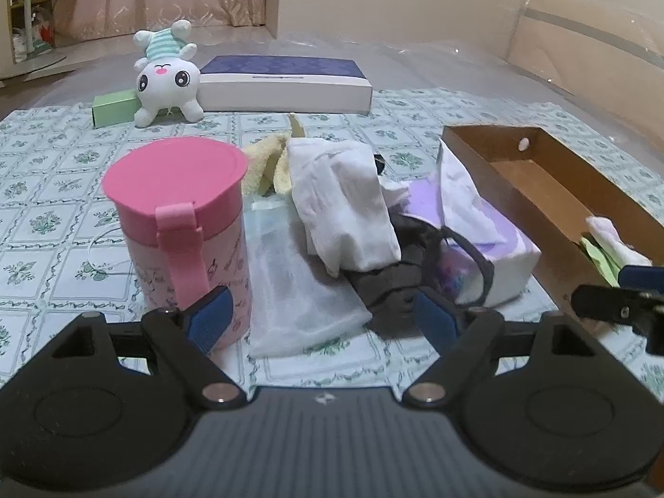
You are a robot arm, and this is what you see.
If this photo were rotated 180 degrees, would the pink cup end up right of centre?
yes

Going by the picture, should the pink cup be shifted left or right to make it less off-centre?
right

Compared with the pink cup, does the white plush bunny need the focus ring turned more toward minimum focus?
no

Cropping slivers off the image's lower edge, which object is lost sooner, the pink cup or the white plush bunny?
the pink cup

